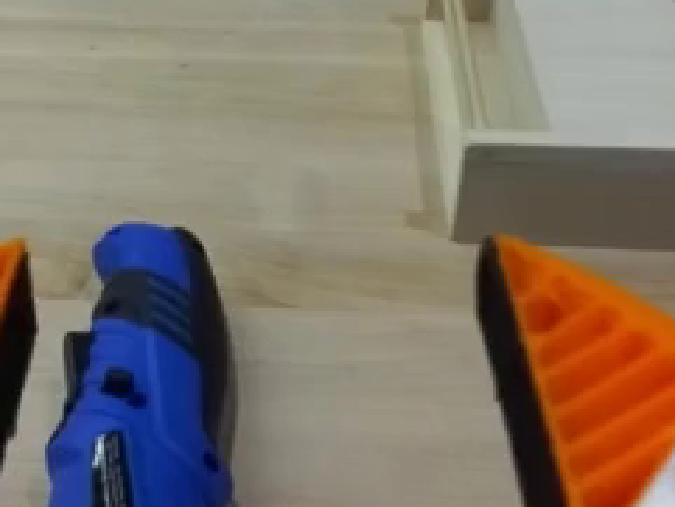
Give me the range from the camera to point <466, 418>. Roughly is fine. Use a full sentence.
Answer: The camera sees point <466, 418> at a depth of 37cm.
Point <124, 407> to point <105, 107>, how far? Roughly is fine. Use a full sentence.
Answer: The direct distance between point <124, 407> and point <105, 107> works out to 23cm.
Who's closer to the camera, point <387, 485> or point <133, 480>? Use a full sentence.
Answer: The nearer to the camera, of point <387, 485> and point <133, 480>, is point <133, 480>.
